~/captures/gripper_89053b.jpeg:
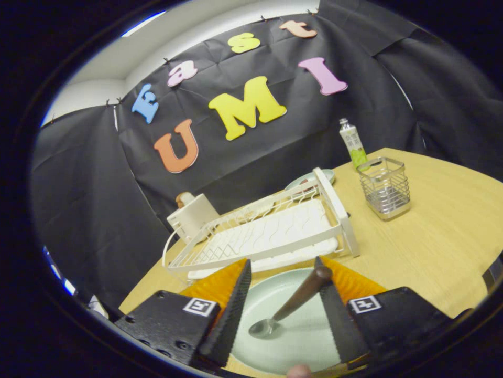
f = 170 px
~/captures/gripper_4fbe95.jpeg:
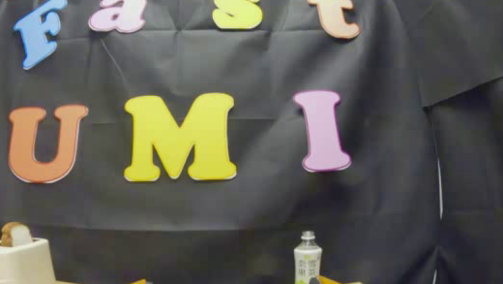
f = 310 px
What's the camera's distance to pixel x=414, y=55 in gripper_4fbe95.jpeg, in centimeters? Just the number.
113.2

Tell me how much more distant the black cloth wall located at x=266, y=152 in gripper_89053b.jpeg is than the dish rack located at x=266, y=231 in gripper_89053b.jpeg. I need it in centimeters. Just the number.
40.4

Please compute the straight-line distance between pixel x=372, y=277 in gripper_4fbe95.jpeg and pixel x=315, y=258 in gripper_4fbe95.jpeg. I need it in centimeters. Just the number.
47.3

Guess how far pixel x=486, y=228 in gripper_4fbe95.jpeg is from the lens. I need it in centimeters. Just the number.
71.5

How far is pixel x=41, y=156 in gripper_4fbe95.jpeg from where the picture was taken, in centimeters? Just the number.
86.2

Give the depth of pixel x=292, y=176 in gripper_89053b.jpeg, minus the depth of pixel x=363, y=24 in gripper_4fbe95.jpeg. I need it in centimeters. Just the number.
-33.5

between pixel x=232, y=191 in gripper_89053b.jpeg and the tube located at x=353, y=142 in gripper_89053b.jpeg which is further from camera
pixel x=232, y=191 in gripper_89053b.jpeg

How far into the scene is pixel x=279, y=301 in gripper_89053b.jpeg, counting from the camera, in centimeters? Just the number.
19.8

